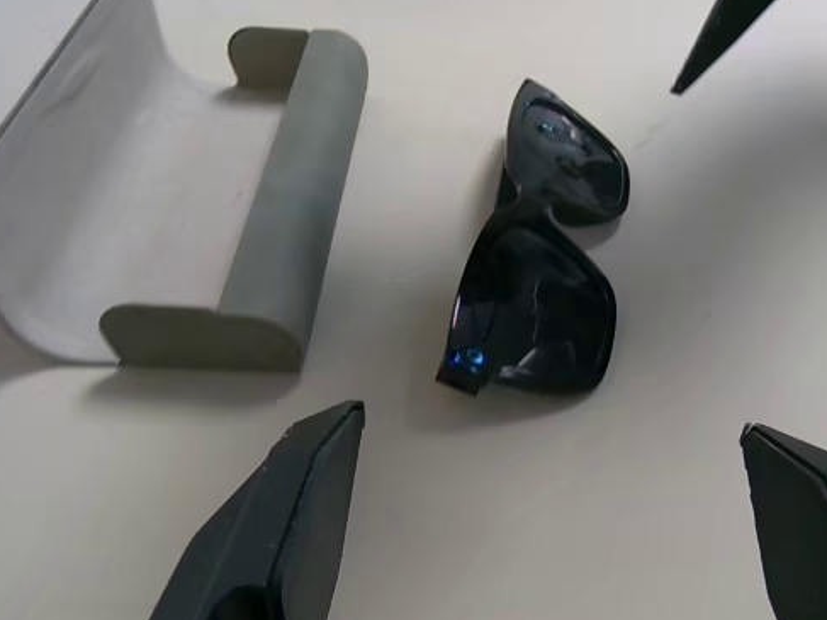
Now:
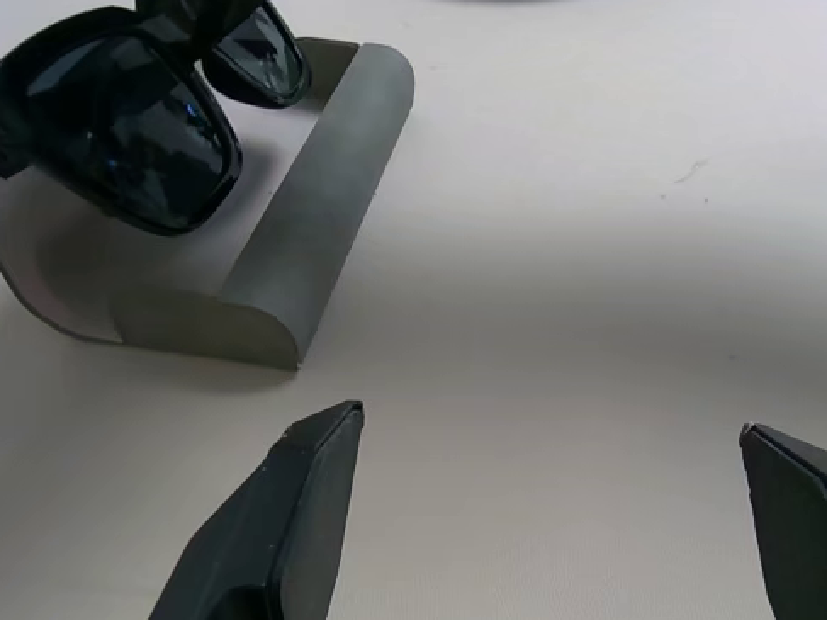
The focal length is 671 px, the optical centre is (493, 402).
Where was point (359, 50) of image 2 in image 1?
[309, 37]
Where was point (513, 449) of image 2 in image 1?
[517, 429]
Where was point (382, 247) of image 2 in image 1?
[364, 238]
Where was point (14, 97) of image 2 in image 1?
moved
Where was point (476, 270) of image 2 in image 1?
[456, 256]
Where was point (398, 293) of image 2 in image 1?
[384, 285]
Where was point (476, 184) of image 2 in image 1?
[443, 167]
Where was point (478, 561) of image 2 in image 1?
[499, 539]
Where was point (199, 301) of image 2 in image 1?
[198, 316]
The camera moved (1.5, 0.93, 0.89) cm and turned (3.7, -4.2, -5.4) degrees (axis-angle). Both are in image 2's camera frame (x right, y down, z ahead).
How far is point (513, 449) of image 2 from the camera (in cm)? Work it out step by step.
Match in image 1: (517, 429)
Lens distortion: small
Without the rotation = (517, 429) rotated by (-3.7, 4.2, 5.4) degrees = (562, 477)
Parallax in x = 562 - 513 = 49 px
Pixels from centre = 562 - 493 = 69 px
Depth = (focal length * move right - pixels from centre * move ahead) / parallax = (671 * 1.5 - 69 * 0.89) / 49 = (1006.5 - 61.41) / 49 = 945.09 / 49 = 19.3 cm
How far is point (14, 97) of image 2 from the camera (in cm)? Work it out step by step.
Match in image 1: it moved, so can't triangulate
Depth by eye: about 15.8 cm
